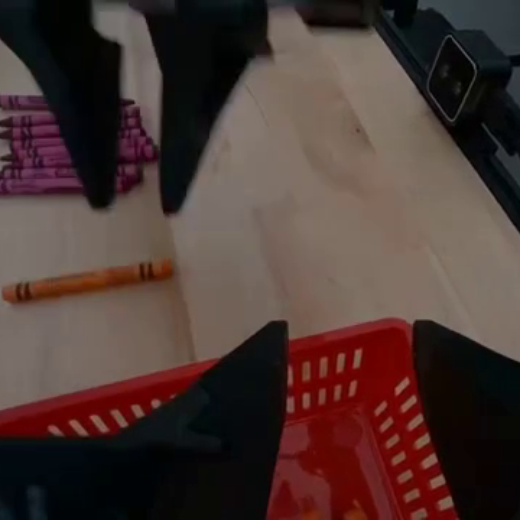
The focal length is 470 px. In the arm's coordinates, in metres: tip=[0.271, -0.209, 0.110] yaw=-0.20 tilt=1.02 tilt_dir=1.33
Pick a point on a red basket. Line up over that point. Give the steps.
Red basket: at (357, 457)
Spot straight below the gripper: (324, 474)
Offset right in the image ≈ 0.014 m
Offset up in the image ≈ 0.007 m
Image right, in the arm's axes = (cos(yaw), sin(yaw)) = (cos(-0.20), sin(-0.20)) = (0.980, -0.199)
Image up, in the arm's axes = (-sin(yaw), cos(yaw)) = (0.199, 0.980)
Move = offset right × image right + offset up × image up = 0.014 × (0.980, -0.199) + 0.007 × (0.199, 0.980) = (0.015, 0.004) m
New position = tip + move = (0.271, -0.209) + (0.015, 0.004) = (0.286, -0.205) m
Length of the move = √(0.015² + 0.004²) = 0.016 m
Lined up before moving (within 0.02 m)? 0.016 < 0.02, so yes
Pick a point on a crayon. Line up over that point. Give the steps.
Crayon: at (148, 272)
Spot straight below the gripper: (324, 474)
Offset right in the image ≈ -0.094 m
Offset up in the image ≈ 0.098 m
Image right, in the arm's axes = (cos(yaw), sin(yaw)) = (cos(-0.20), sin(-0.20)) = (0.980, -0.199)
Image up, in the arm's axes = (-sin(yaw), cos(yaw)) = (0.199, 0.980)
Move = offset right × image right + offset up × image up = -0.094 × (0.980, -0.199) + 0.098 × (0.199, 0.980) = (-0.073, 0.115) m
New position = tip + move = (0.271, -0.209) + (-0.073, 0.115) = (0.198, -0.094) m
Length of the move = √((-0.073)² + 0.115²) = 0.136 m
Lined up before moving (within 0.02 m)? 0.136 ≥ 0.02, so no
